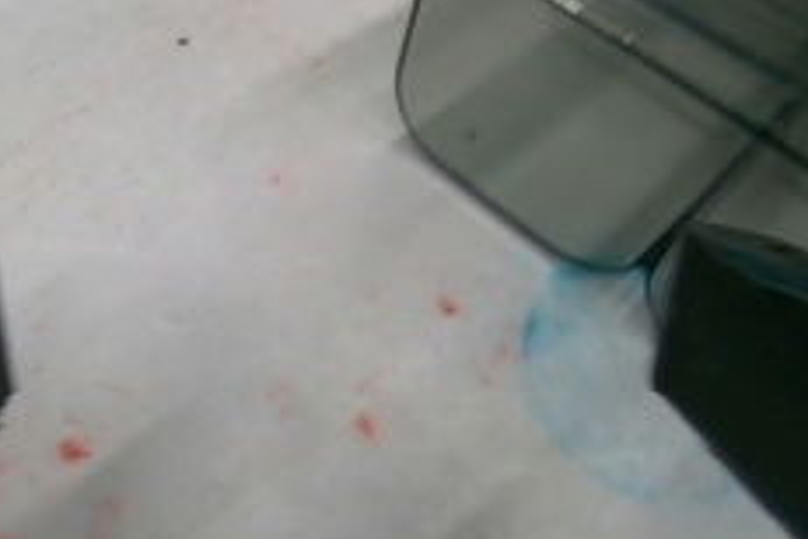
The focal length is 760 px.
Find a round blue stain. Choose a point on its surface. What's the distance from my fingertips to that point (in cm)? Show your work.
Where the fingertips would meet: pixel (327, 275), depth ≈ 10.8 cm
Round blue stain: pixel (610, 421), depth ≈ 13.0 cm
Forward = object depth - fingertip depth = 13.0 - 10.8 = 2.2 cm
Right of the fingertips ≈ 5.0 cm
Down from the fingertips ≈ 2.4 cm
Total distance = √(forward² + right² + down²) = √(2.2² + 5.0² + 2.4²) = 6.0 cm
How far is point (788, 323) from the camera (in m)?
0.073
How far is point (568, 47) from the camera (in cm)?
12.0
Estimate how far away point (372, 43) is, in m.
0.177
